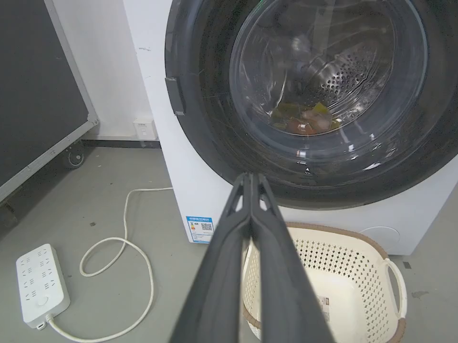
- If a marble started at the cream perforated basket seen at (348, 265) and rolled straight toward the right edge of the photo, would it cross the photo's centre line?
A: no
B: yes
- A
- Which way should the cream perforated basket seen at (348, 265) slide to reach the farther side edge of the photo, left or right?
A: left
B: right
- A
